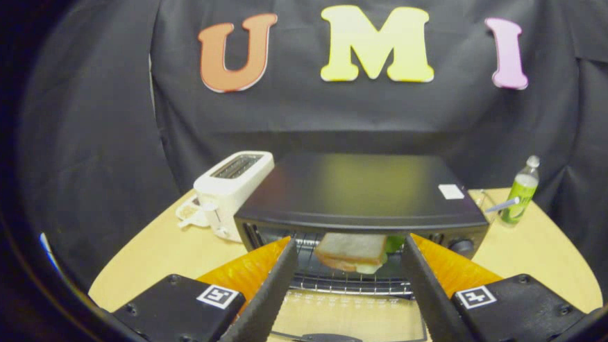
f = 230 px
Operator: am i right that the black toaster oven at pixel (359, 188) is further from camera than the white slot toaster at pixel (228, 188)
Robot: no
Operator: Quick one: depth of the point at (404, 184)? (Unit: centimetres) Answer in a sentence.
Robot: Measured from the camera, the point at (404, 184) is 28.8 cm away.
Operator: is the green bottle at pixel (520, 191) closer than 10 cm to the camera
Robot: no
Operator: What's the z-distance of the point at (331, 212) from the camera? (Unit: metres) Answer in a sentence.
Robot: The point at (331, 212) appears at a camera distance of 0.252 m.
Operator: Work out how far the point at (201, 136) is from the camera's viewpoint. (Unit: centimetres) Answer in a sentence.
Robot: The camera is separated from the point at (201, 136) by 73.8 cm.
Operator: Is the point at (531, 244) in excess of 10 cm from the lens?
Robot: yes
